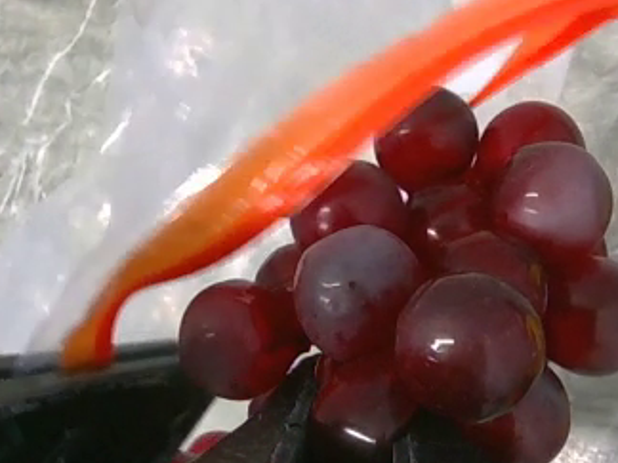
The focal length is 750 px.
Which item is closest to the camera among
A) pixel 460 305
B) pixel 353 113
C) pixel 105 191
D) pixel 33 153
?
pixel 460 305

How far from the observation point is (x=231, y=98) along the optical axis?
14.54 inches

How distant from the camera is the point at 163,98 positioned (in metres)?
0.394

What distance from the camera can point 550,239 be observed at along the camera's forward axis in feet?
0.393

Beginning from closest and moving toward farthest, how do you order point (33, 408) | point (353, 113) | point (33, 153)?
point (353, 113) → point (33, 408) → point (33, 153)

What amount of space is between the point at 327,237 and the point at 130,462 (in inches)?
3.16

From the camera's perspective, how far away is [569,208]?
0.118 m

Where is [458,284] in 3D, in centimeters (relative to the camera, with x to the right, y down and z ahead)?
(2.1, 0.7, 10.3)

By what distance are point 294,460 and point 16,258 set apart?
39.7cm

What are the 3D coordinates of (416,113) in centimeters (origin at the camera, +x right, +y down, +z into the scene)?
(1.9, -2.1, 13.3)

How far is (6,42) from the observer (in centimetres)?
46.0

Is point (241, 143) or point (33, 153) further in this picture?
point (33, 153)

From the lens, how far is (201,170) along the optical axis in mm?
379

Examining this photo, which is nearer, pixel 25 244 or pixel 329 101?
pixel 329 101

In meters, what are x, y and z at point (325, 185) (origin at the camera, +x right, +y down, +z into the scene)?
(0.003, -0.008, 0.129)

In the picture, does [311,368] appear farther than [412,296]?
Yes

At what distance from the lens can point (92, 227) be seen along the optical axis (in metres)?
0.419

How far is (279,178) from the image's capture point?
0.128 metres

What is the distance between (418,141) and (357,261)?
0.101ft

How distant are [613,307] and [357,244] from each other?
44mm

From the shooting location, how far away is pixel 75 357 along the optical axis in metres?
0.161

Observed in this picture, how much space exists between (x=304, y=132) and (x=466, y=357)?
50 millimetres

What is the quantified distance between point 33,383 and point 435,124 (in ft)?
0.304
